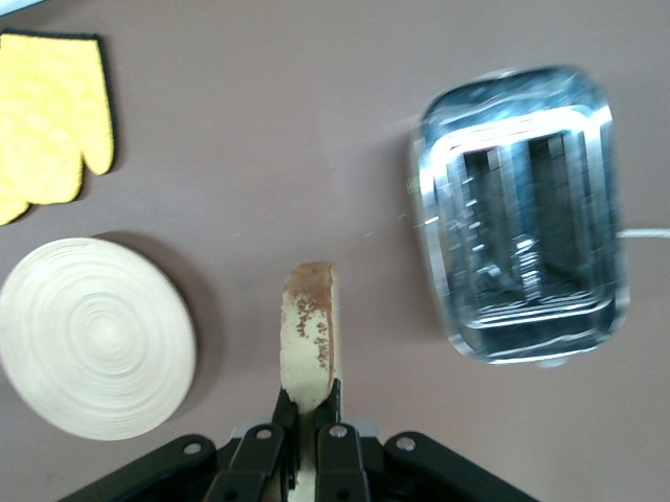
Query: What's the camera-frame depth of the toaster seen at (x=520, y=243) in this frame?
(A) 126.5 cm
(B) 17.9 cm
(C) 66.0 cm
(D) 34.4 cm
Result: (D) 34.4 cm
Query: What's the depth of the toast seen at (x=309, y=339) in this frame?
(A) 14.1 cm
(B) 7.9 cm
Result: (A) 14.1 cm
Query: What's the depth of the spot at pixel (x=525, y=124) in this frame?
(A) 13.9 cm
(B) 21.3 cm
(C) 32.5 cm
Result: (C) 32.5 cm
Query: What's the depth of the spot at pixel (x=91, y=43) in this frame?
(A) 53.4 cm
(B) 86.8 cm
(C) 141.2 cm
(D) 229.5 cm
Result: (A) 53.4 cm
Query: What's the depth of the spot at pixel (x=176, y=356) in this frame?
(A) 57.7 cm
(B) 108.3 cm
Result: (A) 57.7 cm
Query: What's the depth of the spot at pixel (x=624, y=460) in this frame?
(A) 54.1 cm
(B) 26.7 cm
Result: (A) 54.1 cm
